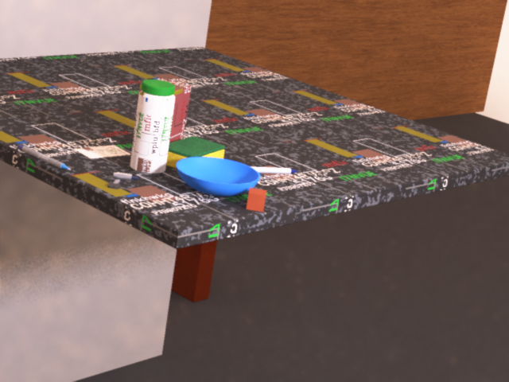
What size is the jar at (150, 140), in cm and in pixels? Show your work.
Physical span ≈ 15.9 cm
Edge pixels: (147, 174), (158, 80)
Apparent span = sqrt((158 - 147)^2 + (174 - 80)^2) = 95 px
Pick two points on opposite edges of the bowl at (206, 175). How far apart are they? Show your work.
Physical span ≈ 13.1 cm
Edge pixels: (178, 172), (258, 182)
Apparent span = sqrt((258 - 178)^2 + (182 - 172)^2) = 81 px
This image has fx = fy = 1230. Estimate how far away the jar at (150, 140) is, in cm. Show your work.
Distance from the camera = focal length * physical span / apparent span = 1230 * 15.9 / 95 = 205.9 cm
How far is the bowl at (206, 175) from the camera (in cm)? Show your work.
Distance from the camera = focal length * physical span / apparent span = 1230 * 13.1 / 81 = 198.9 cm
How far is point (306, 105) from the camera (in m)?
2.711
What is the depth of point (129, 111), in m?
2.440
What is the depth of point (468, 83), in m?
6.787
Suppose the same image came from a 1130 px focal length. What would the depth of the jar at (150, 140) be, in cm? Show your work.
Distance from the camera = focal length * physical span / apparent span = 1130 * 15.9 / 95 = 189.1 cm
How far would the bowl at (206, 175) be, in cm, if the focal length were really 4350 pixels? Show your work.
Distance from the camera = focal length * physical span / apparent span = 4350 * 13.1 / 81 = 703.5 cm
